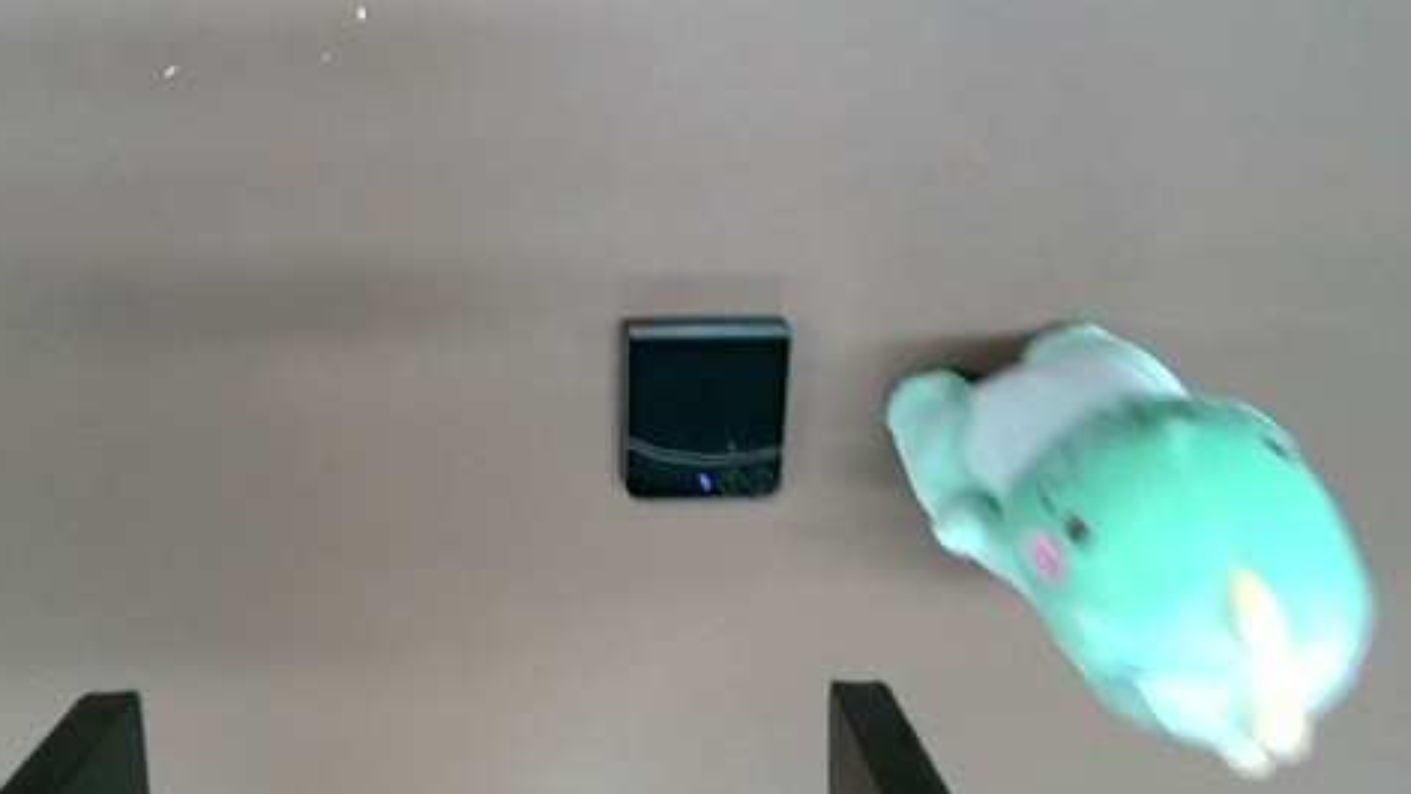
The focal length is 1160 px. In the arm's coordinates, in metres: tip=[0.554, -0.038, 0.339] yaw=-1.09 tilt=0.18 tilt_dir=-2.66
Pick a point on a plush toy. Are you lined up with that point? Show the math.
Plush toy: at (1142, 534)
Going straight down, the gripper lands at: (528, 198)
Gap right in the image ≈ 0.188 m
Gap up in the image ≈ -0.071 m
Image right, in the arm's axes = (cos(yaw), sin(yaw)) = (cos(-1.09), sin(-1.09)) = (0.462, -0.887)
Image up, in the arm's axes = (-sin(yaw), cos(yaw)) = (0.887, 0.462)
Move = gap right × image right + gap up × image up = 0.188 × (0.462, -0.887) + (-0.071) × (0.887, 0.462) = (0.024, -0.200) m
New position = tip + move = (0.554, -0.038) + (0.024, -0.200) = (0.578, -0.238) m
Distance to move = √(0.024² + (-0.200)²) = 0.201 m
Lined up (within 0.02 m)? 0.201 ≥ 0.02, so no
